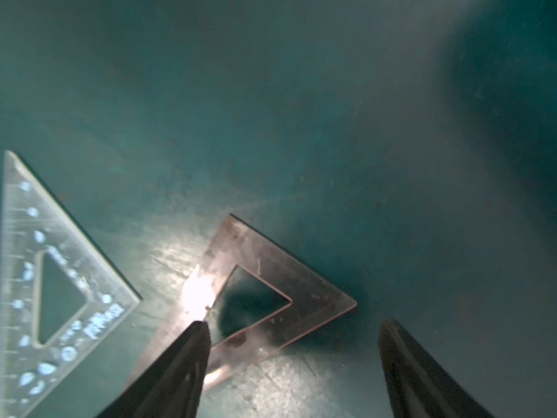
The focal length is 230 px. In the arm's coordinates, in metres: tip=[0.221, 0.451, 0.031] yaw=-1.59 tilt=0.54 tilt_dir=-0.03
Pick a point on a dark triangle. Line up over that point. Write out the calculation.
Dark triangle: at (272, 261)
Going straight down, the gripper lands at: (287, 319)
Offset right in the image ≈ -0.008 m
Offset up in the image ≈ 0.027 m
Image right, in the arm's axes = (cos(yaw), sin(yaw)) = (cos(-1.59), sin(-1.59)) = (-0.019, -1.000)
Image up, in the arm's axes = (-sin(yaw), cos(yaw)) = (1.000, -0.019)
Move = offset right · image right + offset up · image up = -0.008 · (-0.019, -1.000) + 0.027 · (1.000, -0.019) = (0.027, 0.007) m
Goal = tip + move = (0.221, 0.451) + (0.027, 0.007) = (0.248, 0.458) m
Length of the move = √(0.027² + 0.007²) = 0.028 m
Already lined up (within 0.02 m)? 0.028 ≥ 0.02, so no
